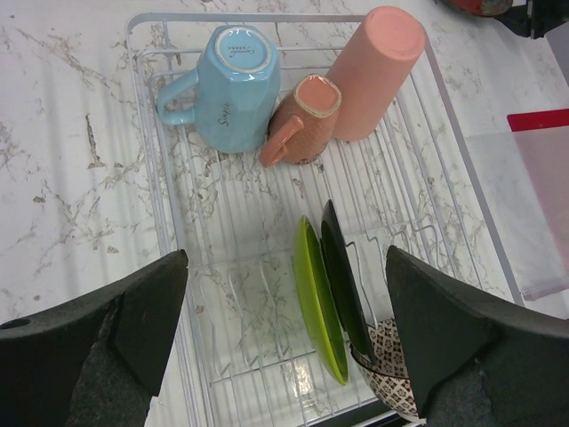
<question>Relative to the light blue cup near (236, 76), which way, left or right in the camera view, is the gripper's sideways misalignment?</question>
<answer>right</answer>
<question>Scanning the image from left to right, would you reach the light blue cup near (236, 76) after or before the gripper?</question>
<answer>before</answer>
